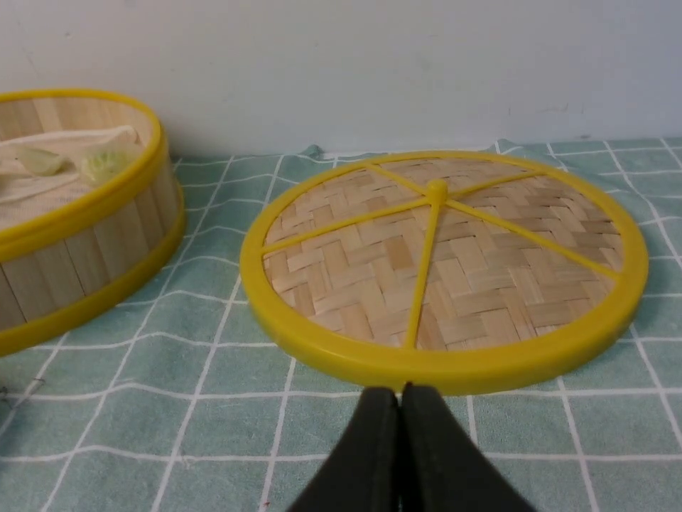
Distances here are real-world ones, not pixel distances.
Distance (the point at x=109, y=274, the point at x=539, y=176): 0.299 meters.
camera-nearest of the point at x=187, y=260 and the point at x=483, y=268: The point at x=483, y=268.
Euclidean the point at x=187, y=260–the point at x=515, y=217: 0.222 meters.
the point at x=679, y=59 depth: 0.507 meters.
